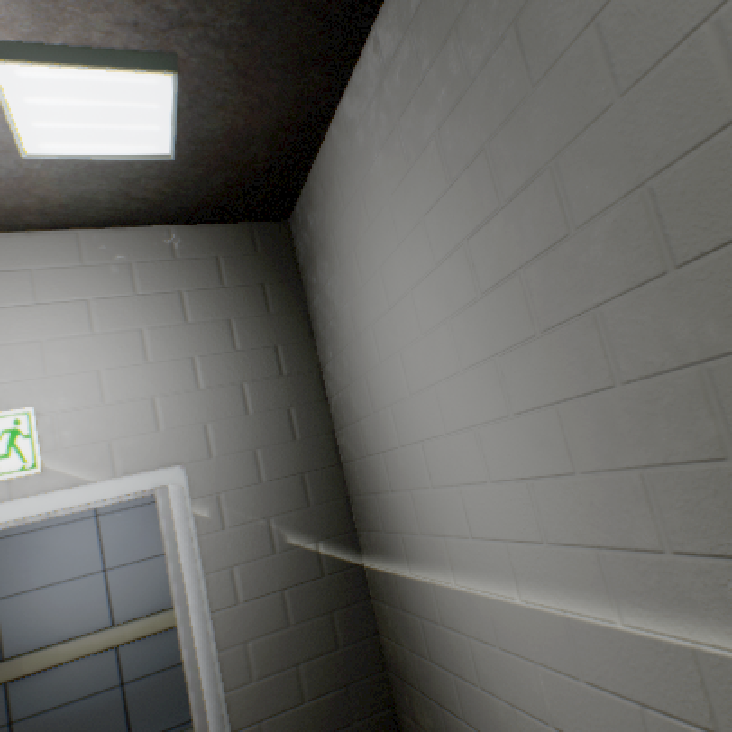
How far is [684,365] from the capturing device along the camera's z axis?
97 centimetres

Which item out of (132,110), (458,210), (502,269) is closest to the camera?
(502,269)

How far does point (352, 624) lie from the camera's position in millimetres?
2801

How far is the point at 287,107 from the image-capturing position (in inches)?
87.5

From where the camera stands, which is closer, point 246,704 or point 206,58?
point 206,58

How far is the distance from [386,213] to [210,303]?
1.28 metres

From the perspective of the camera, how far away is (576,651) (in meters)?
1.38

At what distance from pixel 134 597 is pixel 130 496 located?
130 inches

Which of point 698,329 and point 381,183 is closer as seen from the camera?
point 698,329

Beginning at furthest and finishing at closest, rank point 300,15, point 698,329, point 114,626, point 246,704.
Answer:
point 114,626
point 246,704
point 300,15
point 698,329

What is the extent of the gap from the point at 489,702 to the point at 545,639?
0.51 m

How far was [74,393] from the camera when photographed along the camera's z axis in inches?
105

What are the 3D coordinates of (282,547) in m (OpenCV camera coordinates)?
(-0.38, 0.86, 2.79)

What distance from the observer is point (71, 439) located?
263cm

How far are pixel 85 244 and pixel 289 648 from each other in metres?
2.10

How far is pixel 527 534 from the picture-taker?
1.50 m

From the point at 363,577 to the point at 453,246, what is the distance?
1.88 metres

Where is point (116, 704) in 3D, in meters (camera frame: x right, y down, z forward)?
(-2.12, 2.91, 5.22)

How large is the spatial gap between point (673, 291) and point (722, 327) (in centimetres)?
11

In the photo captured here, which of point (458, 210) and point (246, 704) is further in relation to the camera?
point (246, 704)

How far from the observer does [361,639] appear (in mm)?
2797

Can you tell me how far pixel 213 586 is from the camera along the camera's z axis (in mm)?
2659

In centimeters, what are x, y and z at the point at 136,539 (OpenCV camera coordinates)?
(-208, 160, 555)
